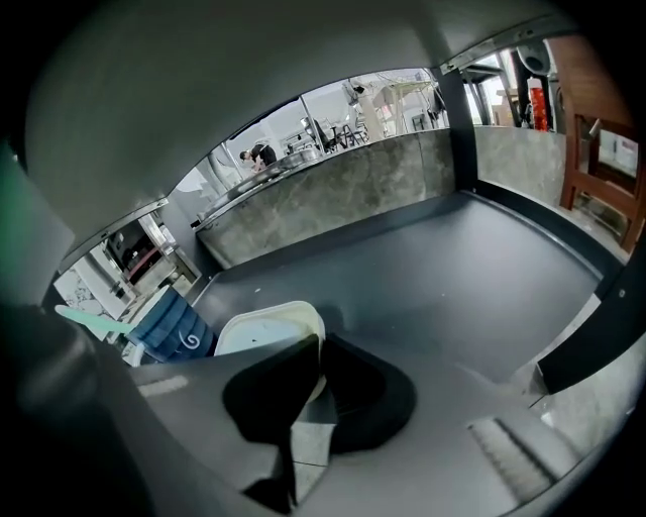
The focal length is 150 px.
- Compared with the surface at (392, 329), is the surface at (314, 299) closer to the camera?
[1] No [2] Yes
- 1
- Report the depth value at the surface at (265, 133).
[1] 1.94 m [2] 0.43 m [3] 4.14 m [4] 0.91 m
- 3
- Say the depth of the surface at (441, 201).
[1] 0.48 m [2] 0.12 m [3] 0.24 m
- 3
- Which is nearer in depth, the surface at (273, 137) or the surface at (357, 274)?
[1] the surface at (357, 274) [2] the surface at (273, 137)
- 1
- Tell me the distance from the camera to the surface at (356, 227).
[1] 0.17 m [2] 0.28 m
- 2
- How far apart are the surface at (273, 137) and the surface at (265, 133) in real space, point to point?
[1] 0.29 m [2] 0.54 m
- 1
